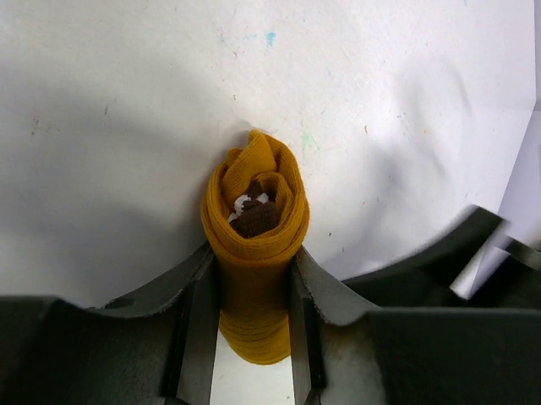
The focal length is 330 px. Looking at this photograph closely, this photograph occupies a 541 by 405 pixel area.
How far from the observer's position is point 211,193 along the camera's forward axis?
0.13 meters

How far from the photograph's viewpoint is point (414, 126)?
0.28 m

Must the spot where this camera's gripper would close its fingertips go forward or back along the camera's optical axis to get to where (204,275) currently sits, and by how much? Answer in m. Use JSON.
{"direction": "back", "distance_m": 0.051}

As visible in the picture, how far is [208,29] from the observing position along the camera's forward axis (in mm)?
127

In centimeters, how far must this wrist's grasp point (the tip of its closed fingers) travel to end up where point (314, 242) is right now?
7.8

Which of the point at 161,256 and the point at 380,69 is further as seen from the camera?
the point at 380,69

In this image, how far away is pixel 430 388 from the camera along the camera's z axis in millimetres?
30

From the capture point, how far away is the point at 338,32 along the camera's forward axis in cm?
18.1

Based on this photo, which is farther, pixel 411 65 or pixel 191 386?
pixel 411 65

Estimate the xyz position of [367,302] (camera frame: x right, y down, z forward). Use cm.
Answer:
(2.4, 2.4, 8.1)

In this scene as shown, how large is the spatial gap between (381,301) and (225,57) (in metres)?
0.15

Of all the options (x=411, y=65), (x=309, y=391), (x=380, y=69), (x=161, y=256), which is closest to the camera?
(x=309, y=391)

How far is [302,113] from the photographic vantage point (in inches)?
6.97

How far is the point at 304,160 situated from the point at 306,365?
0.422 ft

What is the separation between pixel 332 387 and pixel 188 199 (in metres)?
0.10

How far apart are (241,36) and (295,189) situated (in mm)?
68

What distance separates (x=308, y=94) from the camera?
0.18 metres

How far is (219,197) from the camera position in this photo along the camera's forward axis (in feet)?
0.43

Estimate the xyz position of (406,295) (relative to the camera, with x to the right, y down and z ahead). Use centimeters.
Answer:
(7.9, 5.3, 19.0)

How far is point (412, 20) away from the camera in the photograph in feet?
0.77

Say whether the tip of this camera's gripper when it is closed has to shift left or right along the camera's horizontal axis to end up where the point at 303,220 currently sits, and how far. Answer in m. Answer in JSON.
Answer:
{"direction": "right", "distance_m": 0.019}

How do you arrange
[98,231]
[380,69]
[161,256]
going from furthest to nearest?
[380,69] > [161,256] > [98,231]

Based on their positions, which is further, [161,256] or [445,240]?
[445,240]

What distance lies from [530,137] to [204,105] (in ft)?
2.71

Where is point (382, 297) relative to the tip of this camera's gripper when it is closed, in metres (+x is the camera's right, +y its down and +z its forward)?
(0.071, 0.036, 0.039)

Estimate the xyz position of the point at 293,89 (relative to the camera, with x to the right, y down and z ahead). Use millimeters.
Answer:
(12, -59, 168)

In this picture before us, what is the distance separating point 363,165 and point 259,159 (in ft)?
0.41
